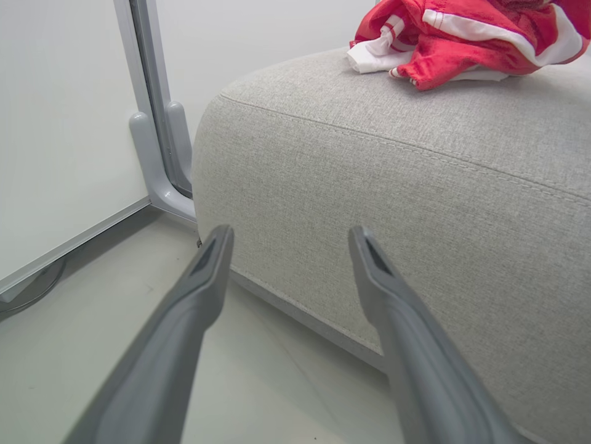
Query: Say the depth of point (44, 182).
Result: 44.5 cm.
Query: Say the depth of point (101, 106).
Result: 47.5 cm.
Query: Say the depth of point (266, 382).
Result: 42.9 cm.
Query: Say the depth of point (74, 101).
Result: 43.9 cm.
